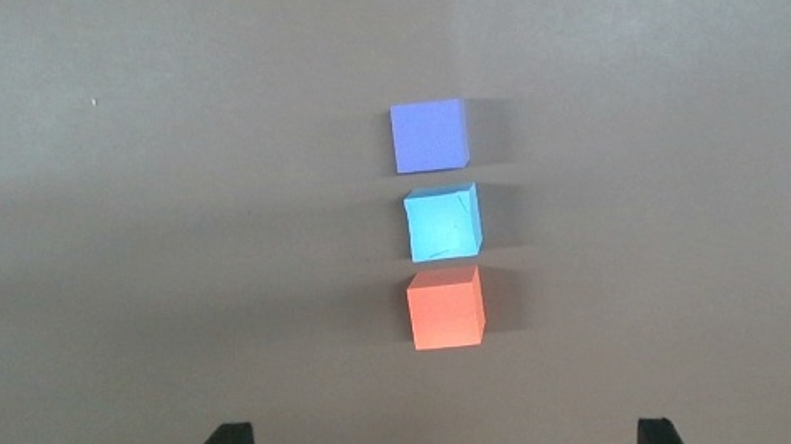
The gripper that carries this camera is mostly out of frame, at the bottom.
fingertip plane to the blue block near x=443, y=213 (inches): 16.6
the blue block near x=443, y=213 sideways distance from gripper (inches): left by 1.1
